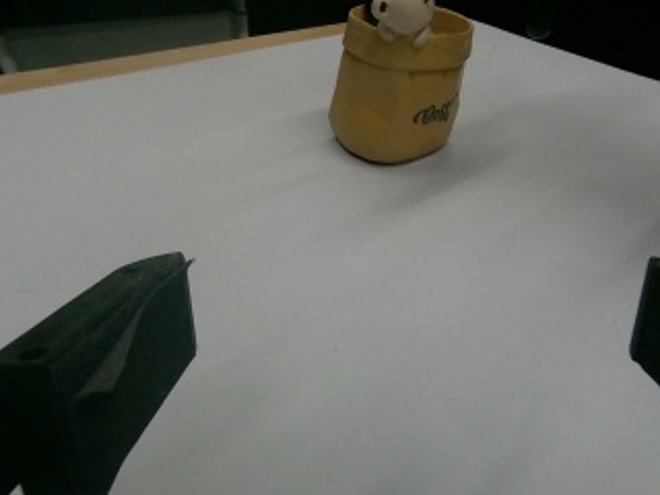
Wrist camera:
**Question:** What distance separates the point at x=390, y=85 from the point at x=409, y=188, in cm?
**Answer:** 5.9 cm.

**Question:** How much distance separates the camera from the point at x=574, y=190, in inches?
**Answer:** 10.5 in.

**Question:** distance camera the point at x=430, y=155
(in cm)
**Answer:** 29.4 cm.

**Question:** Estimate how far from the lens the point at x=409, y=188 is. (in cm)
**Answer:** 26.3 cm.

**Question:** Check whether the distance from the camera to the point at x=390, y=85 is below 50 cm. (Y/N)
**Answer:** Y.

